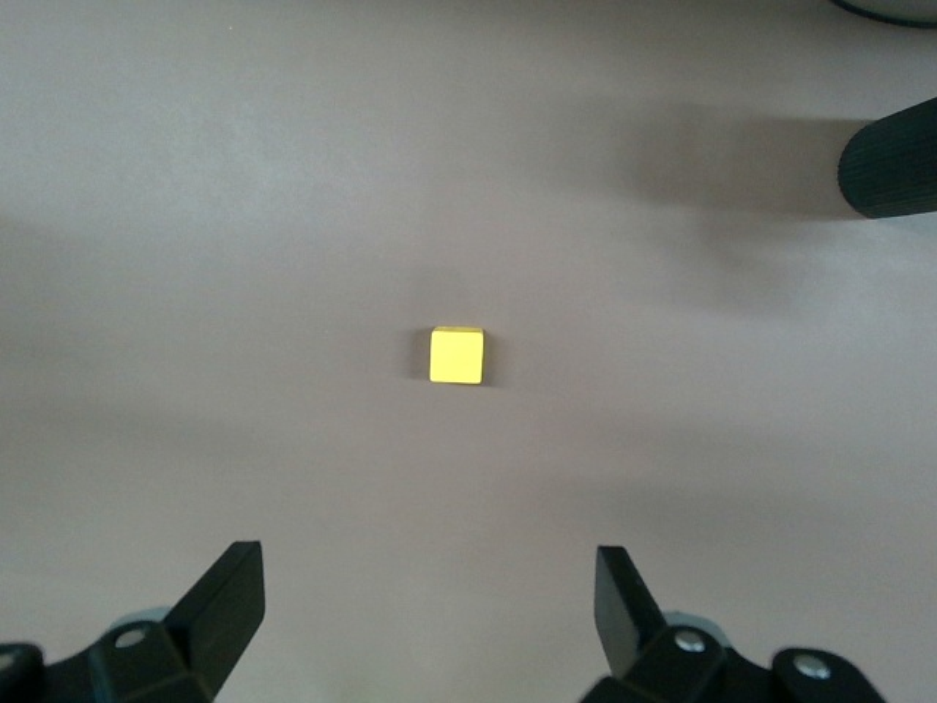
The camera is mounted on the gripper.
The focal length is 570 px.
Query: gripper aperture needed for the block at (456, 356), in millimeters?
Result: Approx. 52mm.
